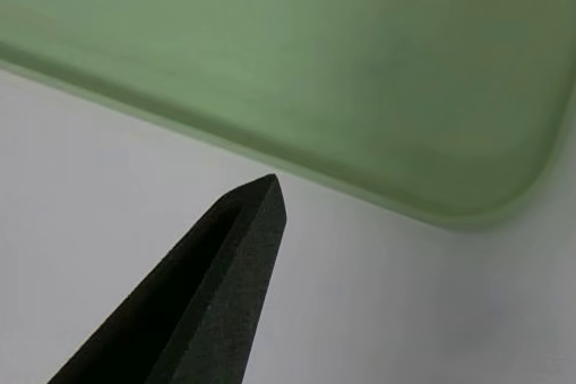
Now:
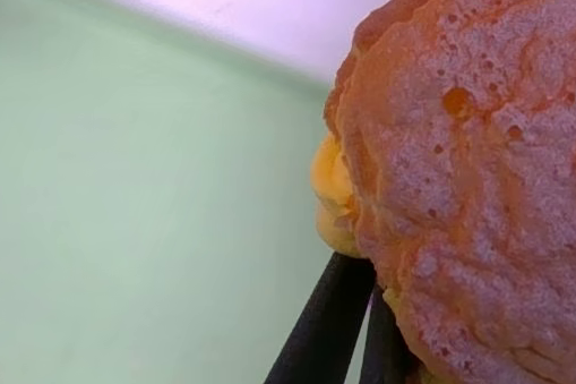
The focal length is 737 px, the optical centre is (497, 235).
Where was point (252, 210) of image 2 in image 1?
out of view
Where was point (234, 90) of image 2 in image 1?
out of view
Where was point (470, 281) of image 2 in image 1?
moved
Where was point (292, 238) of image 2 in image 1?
out of view
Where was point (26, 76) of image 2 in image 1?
out of view
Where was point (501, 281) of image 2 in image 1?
moved
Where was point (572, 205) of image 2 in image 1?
out of view
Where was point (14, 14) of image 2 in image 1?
out of view
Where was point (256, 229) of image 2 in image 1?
out of view
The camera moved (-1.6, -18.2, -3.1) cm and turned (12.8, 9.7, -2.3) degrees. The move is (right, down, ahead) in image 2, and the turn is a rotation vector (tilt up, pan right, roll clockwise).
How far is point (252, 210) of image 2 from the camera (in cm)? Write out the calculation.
Same point in image 1: out of view, so can't triangulate
Depth ≈ 31.0 cm
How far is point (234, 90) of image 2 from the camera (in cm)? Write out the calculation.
Same point in image 1: out of view, so can't triangulate
Depth ≈ 31.8 cm
